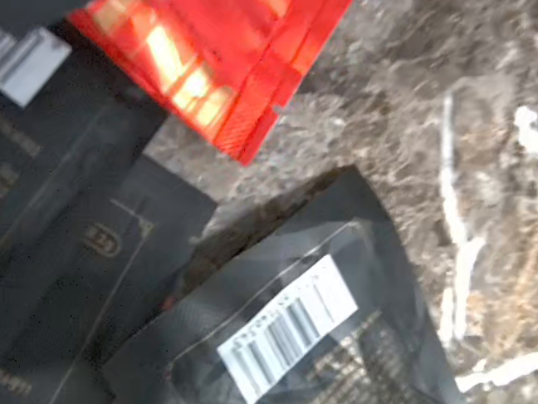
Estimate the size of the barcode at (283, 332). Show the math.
Actual span ≈ 3.5 cm
Edge pixels: (232, 378), (343, 279)
Span in the image = √((343 − 232)² + (378 − 279)²) = 149 px
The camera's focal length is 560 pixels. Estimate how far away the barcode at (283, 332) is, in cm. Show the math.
Depth = focal length × actual span / span in the image = 560 × 3.5 / 149 = 13.2 cm
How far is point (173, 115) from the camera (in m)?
0.128
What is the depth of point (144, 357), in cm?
11.7
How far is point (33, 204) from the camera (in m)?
0.105
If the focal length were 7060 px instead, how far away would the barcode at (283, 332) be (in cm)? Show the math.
Depth = focal length × actual span / span in the image = 7060 × 3.5 / 149 = 165.8 cm
